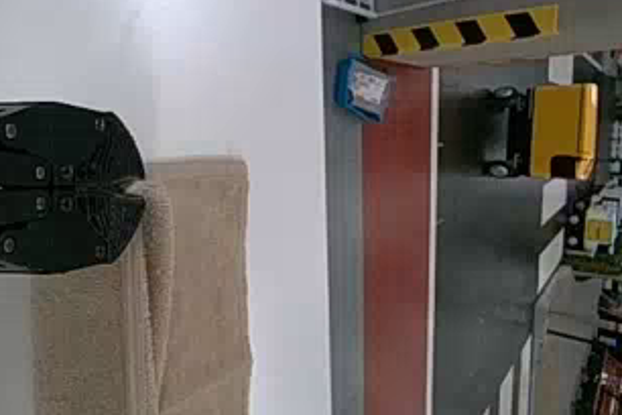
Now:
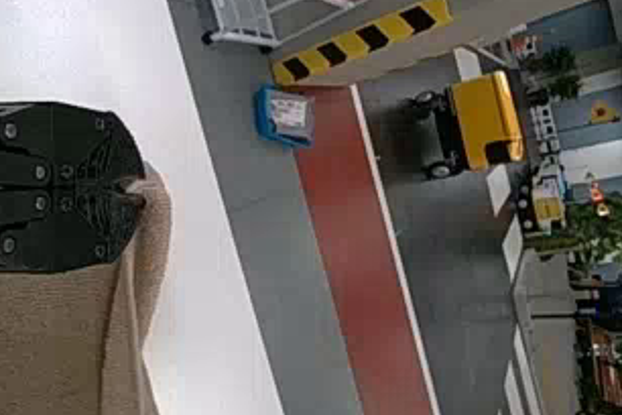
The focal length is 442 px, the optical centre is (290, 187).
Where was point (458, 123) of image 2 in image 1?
[531, 127]
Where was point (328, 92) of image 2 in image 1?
[409, 71]
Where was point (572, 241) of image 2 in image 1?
[614, 269]
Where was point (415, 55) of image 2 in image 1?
[508, 56]
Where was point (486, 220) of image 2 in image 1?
[530, 228]
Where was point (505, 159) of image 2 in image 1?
[569, 175]
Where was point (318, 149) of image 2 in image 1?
[385, 126]
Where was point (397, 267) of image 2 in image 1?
[429, 253]
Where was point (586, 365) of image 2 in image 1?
[588, 389]
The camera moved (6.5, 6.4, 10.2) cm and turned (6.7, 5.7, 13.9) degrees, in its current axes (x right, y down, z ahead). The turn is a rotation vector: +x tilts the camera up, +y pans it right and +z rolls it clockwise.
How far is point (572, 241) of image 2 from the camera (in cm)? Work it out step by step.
Same point in image 1: (614, 269)
Lens distortion: small
Corrected for the turn = (614, 269) rotated by (-6.7, -5.7, -13.9) degrees = (571, 244)
Parallax in y = 244 - 241 = 3 px, too small to triangulate
Depth by eye ≈ 740.1 cm
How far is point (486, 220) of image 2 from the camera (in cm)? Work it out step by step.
Same point in image 1: (530, 228)
Lens distortion: small
Corrected for the turn = (530, 228) rotated by (-6.7, -5.7, -13.9) degrees = (487, 225)
Parallax in y = 225 - 220 = 5 px, too small to triangulate
Depth by eye ≈ 547.7 cm
